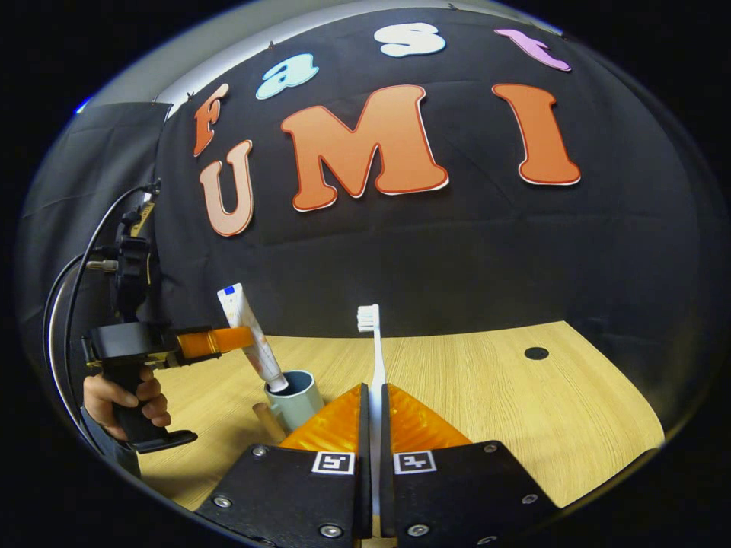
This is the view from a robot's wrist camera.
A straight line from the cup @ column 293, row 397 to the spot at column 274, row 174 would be 559 mm long.
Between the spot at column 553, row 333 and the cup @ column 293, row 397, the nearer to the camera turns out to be the cup @ column 293, row 397.
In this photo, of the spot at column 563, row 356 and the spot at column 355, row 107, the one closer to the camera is the spot at column 563, row 356.
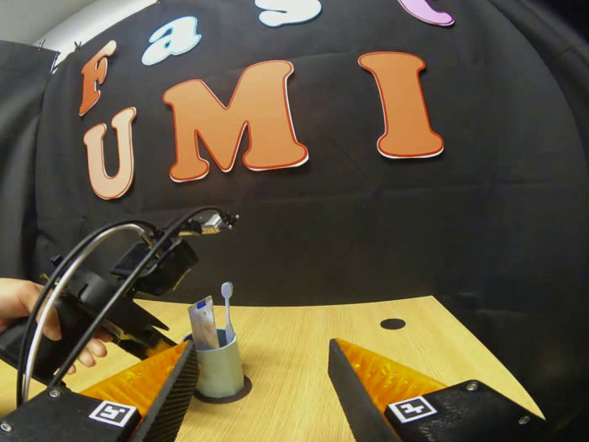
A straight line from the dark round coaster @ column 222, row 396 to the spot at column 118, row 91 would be 955 mm long.
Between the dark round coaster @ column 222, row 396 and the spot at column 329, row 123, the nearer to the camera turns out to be the dark round coaster @ column 222, row 396.
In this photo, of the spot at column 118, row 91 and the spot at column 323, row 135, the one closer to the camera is the spot at column 323, row 135.
